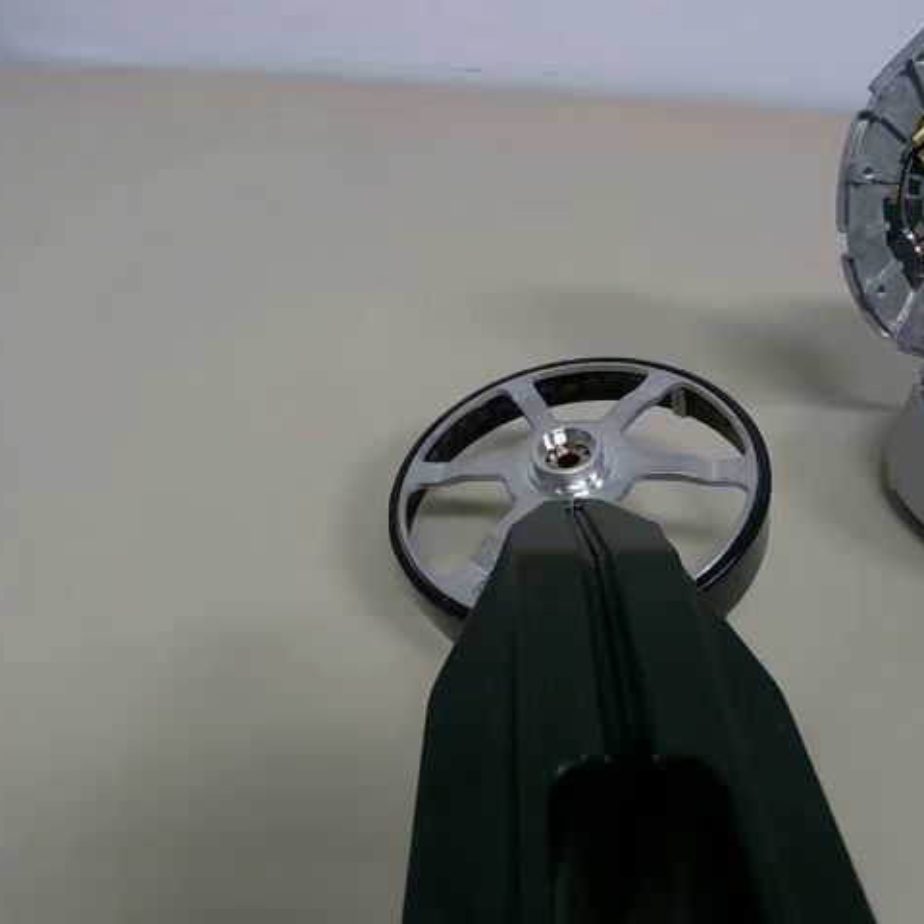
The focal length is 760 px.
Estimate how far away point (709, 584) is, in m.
0.143
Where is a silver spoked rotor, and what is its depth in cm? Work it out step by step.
Position in the image: (570, 461)
Edges: (390, 503), (767, 458)
Apparent span = √((767 - 390)² + (503 - 458)²) = 380 px
True span ≈ 8.3 cm
Distance = focal length × true span / apparent span = 760 × 8.3 / 380 = 16.6 cm
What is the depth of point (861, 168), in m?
0.192
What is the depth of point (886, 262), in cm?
20.4
